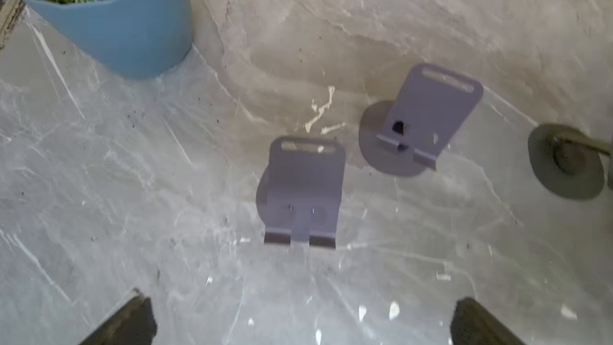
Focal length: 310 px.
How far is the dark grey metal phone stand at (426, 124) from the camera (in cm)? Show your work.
Physical size: about 6.3 cm
Endpoints: (389, 101), (450, 140)
Size in the image = sqrt((450 - 389)^2 + (140 - 101)^2) = 72 px
Distance = focal length * physical size / size in the image = 310 * 6.3 / 72 = 27.1 cm
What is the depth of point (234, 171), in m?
0.313
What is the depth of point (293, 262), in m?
0.288
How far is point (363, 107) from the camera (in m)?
0.348
